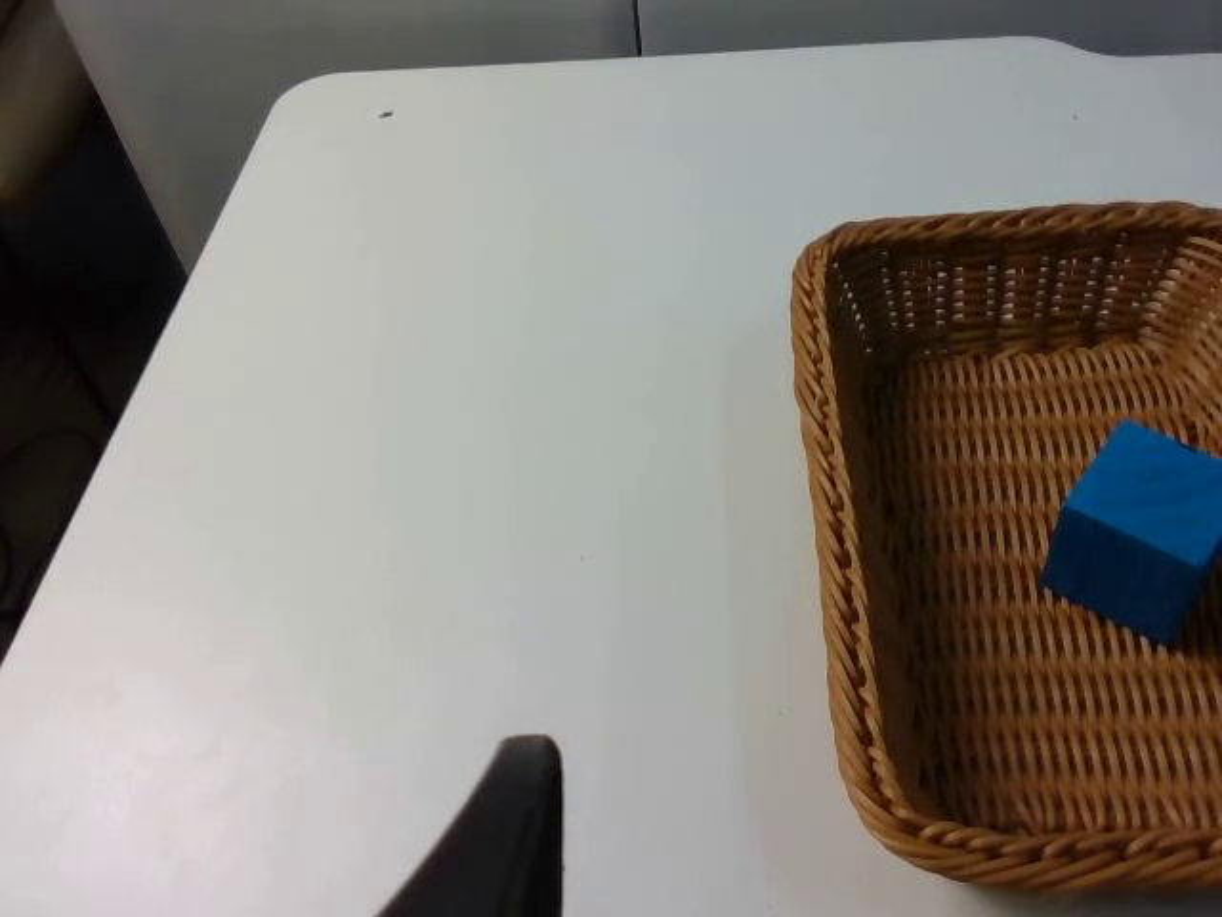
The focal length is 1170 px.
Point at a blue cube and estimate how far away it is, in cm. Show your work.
Location: (1138, 530)
Edge pixels: (1100, 614), (1182, 444)
Size in pixels = √((1182 − 1100)² + (614 − 444)²) = 189 px
True size ≈ 7.0 cm
Distance = focal length × true size ÷ size in pixels = 1170 × 7.0 ÷ 189 = 43.3 cm
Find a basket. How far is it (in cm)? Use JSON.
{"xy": [823, 480], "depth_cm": 44.1}
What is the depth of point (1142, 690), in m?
0.432
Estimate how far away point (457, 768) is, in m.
0.451
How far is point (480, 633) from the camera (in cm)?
49.1
